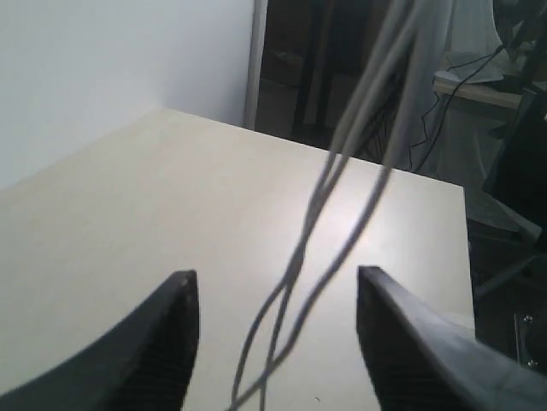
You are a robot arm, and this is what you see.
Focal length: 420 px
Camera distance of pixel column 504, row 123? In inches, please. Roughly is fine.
70
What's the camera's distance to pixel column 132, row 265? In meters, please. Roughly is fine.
0.56
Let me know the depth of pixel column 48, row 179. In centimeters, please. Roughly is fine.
71
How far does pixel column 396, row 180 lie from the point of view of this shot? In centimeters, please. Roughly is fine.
85
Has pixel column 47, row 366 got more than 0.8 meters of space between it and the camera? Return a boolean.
False
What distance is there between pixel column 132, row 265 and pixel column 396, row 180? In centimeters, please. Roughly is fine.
54
